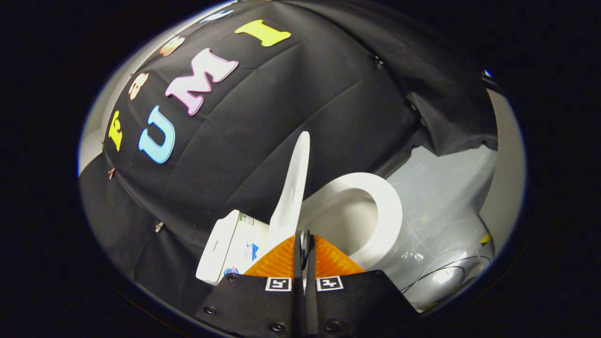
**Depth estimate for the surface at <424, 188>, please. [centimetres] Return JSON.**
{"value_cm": 58.1}

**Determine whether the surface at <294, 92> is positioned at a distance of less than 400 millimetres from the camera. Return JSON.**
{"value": false}

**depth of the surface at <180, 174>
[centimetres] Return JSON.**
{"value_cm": 65.5}

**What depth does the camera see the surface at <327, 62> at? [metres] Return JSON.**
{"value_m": 0.517}

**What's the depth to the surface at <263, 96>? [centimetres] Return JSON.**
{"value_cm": 57.1}

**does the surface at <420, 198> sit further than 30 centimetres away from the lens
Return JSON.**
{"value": true}

